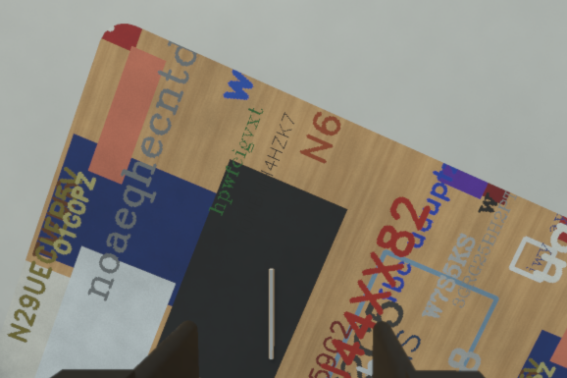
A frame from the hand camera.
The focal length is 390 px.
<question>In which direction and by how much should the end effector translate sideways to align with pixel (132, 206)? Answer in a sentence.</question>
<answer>The TCP must translate sideways to align with pixel (132, 206), by 96 mm to the left.</answer>
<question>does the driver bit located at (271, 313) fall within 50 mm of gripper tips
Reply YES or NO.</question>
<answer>NO</answer>
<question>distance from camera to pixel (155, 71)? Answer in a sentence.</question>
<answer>From the lens, pixel (155, 71) is about 216 mm away.</answer>
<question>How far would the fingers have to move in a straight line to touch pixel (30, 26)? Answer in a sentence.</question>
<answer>The distance separating pixel (30, 26) from the fingertips is 226 mm.</answer>
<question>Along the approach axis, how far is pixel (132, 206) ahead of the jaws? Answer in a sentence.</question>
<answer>The axial distance from the jaws to pixel (132, 206) is 100 mm.</answer>
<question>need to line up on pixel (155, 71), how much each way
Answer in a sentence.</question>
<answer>Before approaching pixel (155, 71), the arm must first move 79 mm to the left and 121 mm up.</answer>
